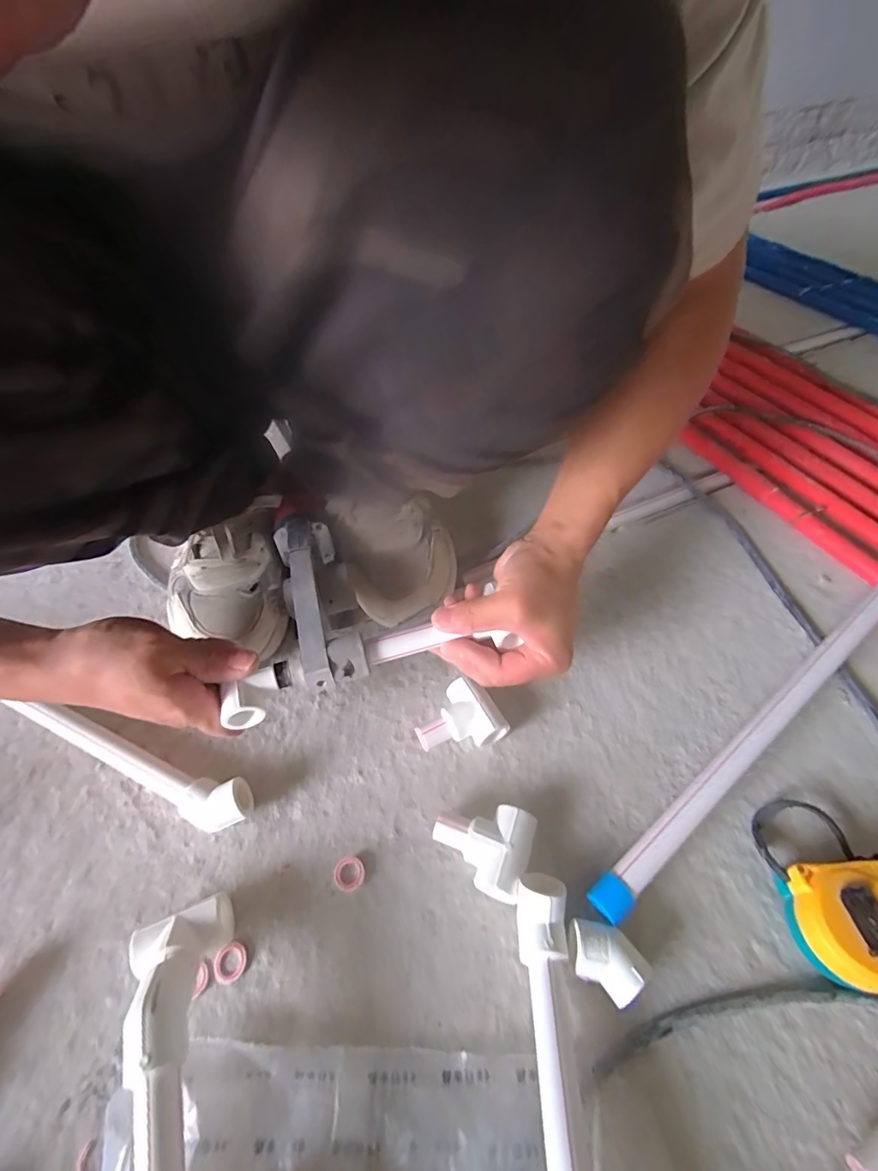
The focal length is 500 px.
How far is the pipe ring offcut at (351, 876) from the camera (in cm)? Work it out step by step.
Edges: (349, 856), (349, 892)
Actual size ≈ 2.6 cm
Apparent size = 892 - 856 = 36 px
Depth = focal length × actual size / apparent size = 500 × 2.6 / 36 = 36.1 cm
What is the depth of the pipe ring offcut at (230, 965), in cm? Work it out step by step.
Edges: (231, 941), (231, 985)
Actual size ≈ 2.8 cm
Apparent size = 985 - 941 = 44 px
Depth = focal length × actual size / apparent size = 500 × 2.8 / 44 = 31.8 cm
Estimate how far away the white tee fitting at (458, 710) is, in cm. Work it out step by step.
Edges: (414, 729), (510, 729)
Actual size ≈ 7.8 cm
Apparent size = 510 - 414 = 96 px
Depth = focal length × actual size / apparent size = 500 × 7.8 / 96 = 40.6 cm
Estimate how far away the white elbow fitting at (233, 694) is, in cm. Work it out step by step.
Edges: (219, 717), (280, 688)
Actual size ≈ 4.8 cm
Apparent size = √((280 - 219)² + (717 - 688)²) = 68 px
Depth = focal length × actual size / apparent size = 500 × 4.8 / 68 = 35.3 cm
